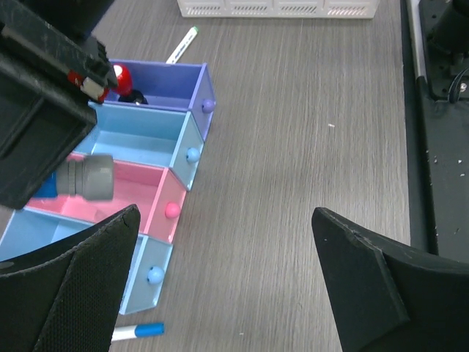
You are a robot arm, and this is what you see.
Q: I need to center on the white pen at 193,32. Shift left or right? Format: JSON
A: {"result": "left"}
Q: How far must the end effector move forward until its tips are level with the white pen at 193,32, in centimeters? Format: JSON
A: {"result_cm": 42.7}
